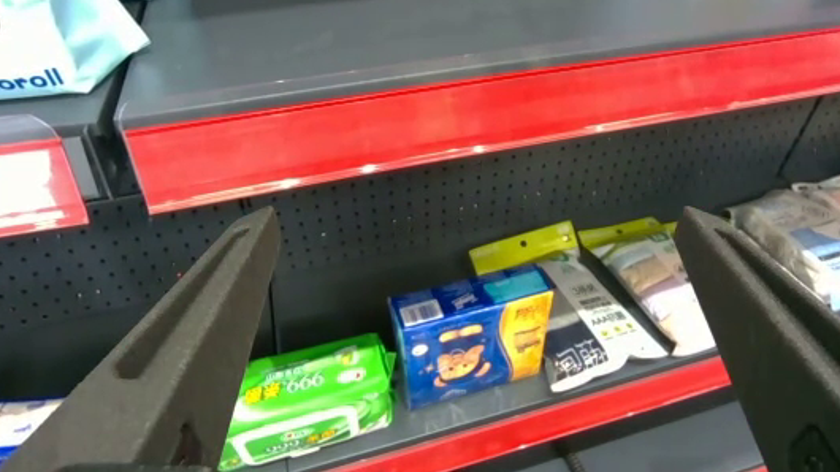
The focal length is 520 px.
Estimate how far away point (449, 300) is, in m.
0.514
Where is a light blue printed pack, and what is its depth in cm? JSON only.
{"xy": [38, 30], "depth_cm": 23.7}
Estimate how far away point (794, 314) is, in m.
0.100
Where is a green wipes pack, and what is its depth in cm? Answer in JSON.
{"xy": [313, 396], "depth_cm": 48.8}
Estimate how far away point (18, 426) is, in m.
0.471
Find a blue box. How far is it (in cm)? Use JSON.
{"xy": [468, 323], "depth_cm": 50.7}
